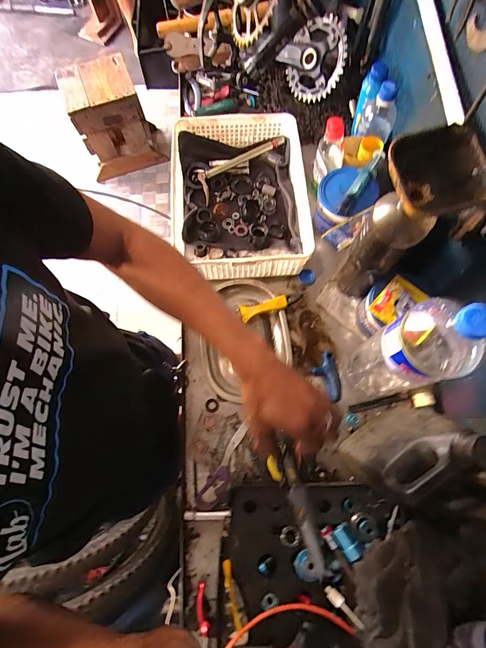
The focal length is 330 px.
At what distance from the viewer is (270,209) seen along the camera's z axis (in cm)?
66.7

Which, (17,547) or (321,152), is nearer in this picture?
(17,547)

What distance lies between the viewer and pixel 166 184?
1699mm

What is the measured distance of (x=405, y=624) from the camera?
0.360 meters

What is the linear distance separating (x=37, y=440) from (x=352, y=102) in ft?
2.767

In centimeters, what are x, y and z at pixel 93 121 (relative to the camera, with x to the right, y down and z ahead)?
(-64.9, -88.3, 142.7)

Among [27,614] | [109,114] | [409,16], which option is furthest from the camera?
[109,114]

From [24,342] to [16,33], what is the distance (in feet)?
8.849

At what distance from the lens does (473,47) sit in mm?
416

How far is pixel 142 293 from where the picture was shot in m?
0.429

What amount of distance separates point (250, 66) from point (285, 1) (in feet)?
0.304

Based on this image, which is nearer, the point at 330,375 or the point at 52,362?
the point at 52,362

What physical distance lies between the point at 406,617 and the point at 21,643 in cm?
39.1

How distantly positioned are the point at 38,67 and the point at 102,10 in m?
0.572

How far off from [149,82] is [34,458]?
4.117 feet

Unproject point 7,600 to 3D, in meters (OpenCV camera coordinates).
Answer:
(-0.248, 0.291, 0.345)

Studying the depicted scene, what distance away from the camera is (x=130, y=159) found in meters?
1.716

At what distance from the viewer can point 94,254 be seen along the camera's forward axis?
1.245 ft

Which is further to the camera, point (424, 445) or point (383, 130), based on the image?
point (383, 130)

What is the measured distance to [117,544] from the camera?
2.758ft

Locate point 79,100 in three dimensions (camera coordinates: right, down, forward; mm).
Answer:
(-688, -943, 1380)

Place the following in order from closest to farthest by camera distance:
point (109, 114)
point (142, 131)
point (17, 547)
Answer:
1. point (17, 547)
2. point (109, 114)
3. point (142, 131)

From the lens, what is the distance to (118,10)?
77.50 inches
